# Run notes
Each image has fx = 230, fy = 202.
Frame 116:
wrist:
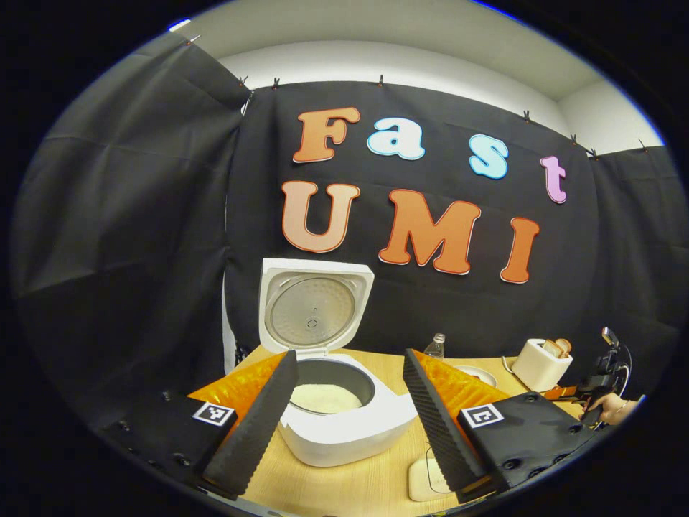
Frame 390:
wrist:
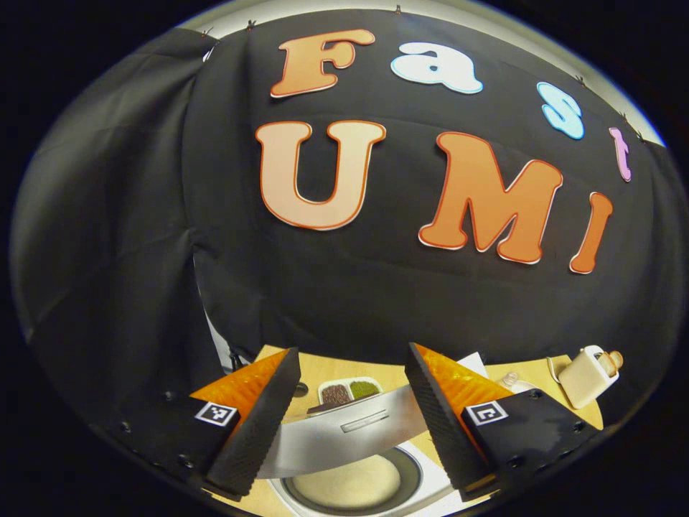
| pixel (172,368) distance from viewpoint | 544 millimeters |
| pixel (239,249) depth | 669 millimeters |
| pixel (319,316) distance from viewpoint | 671 millimeters |
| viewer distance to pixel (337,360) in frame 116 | 495 millimeters |
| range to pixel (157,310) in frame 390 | 509 millimeters |
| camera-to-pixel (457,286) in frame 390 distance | 545 millimeters |
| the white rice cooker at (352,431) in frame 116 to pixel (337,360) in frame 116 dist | 253 millimeters |
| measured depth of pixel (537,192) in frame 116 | 713 millimeters |
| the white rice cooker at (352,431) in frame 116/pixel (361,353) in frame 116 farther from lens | pixel (361,353) in frame 116 |
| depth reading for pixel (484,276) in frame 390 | 518 millimeters |
